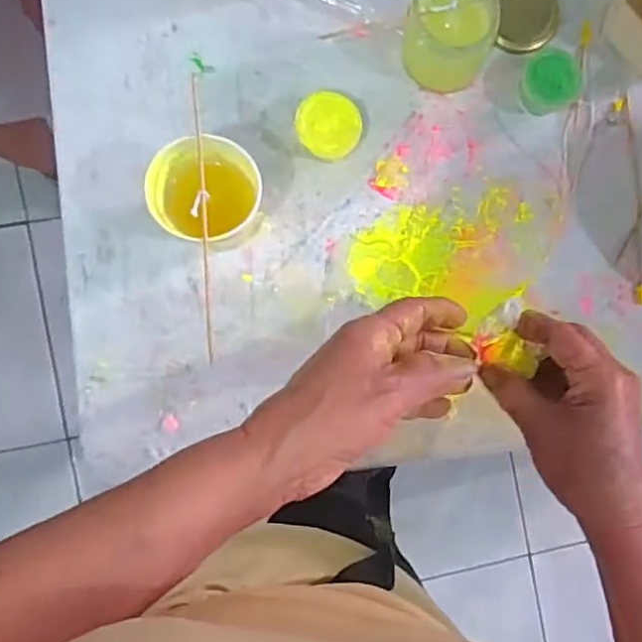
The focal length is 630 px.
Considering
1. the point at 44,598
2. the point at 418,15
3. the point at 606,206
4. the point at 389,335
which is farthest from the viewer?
the point at 606,206

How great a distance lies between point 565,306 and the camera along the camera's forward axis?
524 millimetres

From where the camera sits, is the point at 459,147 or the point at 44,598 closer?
the point at 44,598

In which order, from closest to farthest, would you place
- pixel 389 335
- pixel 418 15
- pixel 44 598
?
pixel 44 598 < pixel 389 335 < pixel 418 15

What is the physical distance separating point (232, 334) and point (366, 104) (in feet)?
0.724

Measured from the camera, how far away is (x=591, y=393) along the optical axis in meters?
0.340

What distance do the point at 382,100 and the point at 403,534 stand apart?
0.977 metres

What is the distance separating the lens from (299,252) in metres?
0.534

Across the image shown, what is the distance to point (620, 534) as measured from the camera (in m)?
0.327

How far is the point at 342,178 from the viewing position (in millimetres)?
534

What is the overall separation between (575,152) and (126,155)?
0.372m

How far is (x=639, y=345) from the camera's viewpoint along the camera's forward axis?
516mm

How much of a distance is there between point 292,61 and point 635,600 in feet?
1.537

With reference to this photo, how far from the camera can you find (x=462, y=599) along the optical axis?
1.171m

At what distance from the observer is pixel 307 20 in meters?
0.537

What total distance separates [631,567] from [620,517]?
0.028 m

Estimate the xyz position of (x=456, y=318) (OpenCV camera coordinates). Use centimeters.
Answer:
(8.8, -0.2, 38.7)

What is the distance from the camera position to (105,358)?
0.531 m

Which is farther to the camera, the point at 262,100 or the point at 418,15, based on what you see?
the point at 262,100

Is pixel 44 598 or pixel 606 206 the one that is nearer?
pixel 44 598

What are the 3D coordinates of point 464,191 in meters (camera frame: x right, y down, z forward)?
(0.127, -0.111, 0.530)

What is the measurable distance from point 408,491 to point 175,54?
38.45 inches

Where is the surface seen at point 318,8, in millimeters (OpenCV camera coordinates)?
(3, -258, 536)
